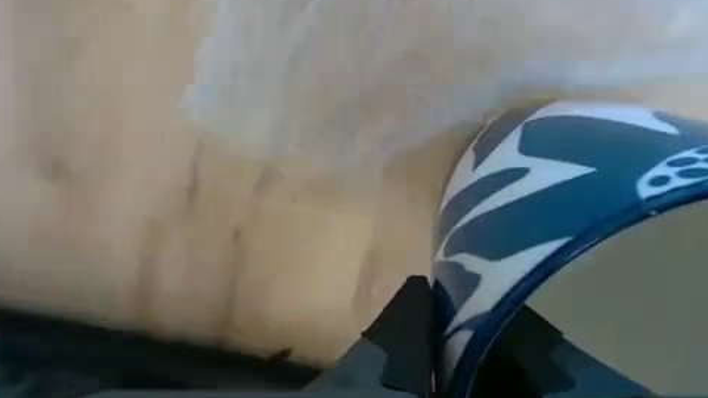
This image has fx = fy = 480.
Between the surface at (188, 312) and the surface at (315, 17), the one that comes first in depth is the surface at (315, 17).
The range from the camera to the surface at (555, 93) is one hundred forty-six millimetres.
A string stretched from the surface at (555, 93) to the surface at (178, 14) would measure one hundred sixteen millimetres.
The range from the camera to the surface at (178, 14) is one hundred forty-five millimetres.
